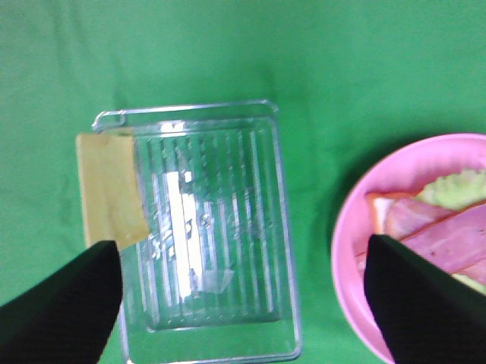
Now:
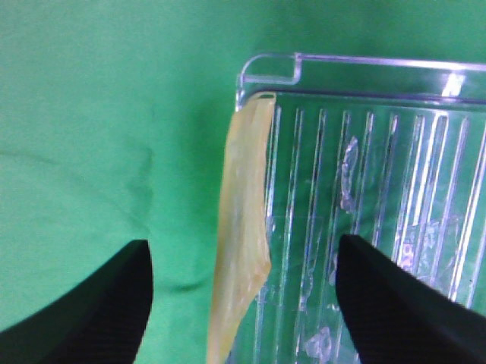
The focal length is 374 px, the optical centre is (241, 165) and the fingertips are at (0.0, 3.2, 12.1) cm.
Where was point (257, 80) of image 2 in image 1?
[102, 125]
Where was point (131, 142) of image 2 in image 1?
[54, 172]
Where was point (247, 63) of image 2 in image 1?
[96, 117]
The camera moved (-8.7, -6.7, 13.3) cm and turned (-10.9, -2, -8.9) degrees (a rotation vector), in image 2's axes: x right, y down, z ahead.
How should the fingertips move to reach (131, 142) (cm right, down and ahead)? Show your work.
Same point in image 1: (54, 172)
Lens distortion: small
Without the rotation = (54, 172) rotated by (10.9, 2, 8.9) degrees = (73, 73)
Disparity in y = 73 - 142 = -69 px
Pixels from centre = 73 - 165 = -92 px
Depth = (focal length × move down - pixels from centre × move ahead) / disparity = (374 × (-6.7) - (-92) × 13.3) / (-69) = (-2505.8 - (-1223.6)) / (-69) = -1282.2 / (-69) = 18.6 cm
Right of the camera = (x - centre x) × depth / focal length = (131 - 241) × 18.6 / 374 = -5.5 cm
Down from the camera = (y - centre y) × depth / focal length = (142 - 165) × 18.6 / 374 = -1.1 cm
Offset = (right, down, depth) - fingertips = (-5.5, -1.1, 18.6) - (0.0, 3.2, 12.1) = (-5.5, -4.3, 6.5) cm
Between the fingers? no
